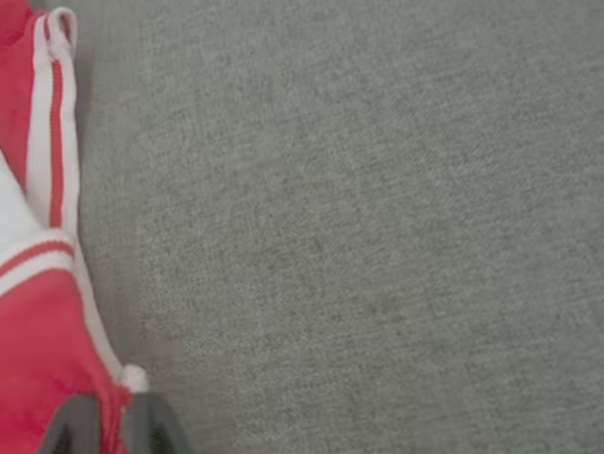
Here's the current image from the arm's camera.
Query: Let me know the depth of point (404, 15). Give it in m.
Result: 0.191 metres
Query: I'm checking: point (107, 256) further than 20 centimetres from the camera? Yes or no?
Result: no
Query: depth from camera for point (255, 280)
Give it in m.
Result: 0.151 metres
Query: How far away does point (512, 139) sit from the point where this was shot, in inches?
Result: 6.5 inches
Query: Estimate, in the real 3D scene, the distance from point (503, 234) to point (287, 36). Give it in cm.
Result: 7.7 centimetres
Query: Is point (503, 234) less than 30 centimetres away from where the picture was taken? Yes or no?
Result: yes
